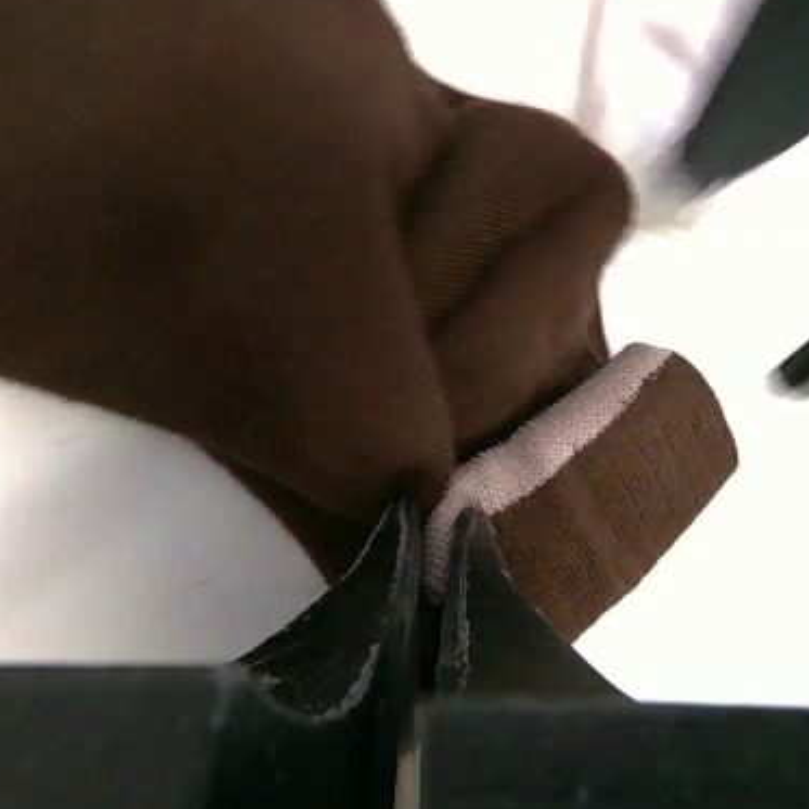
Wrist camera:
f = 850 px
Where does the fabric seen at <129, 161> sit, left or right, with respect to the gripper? That's left.
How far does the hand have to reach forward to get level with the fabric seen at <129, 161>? I'd say 2.2 centimetres.
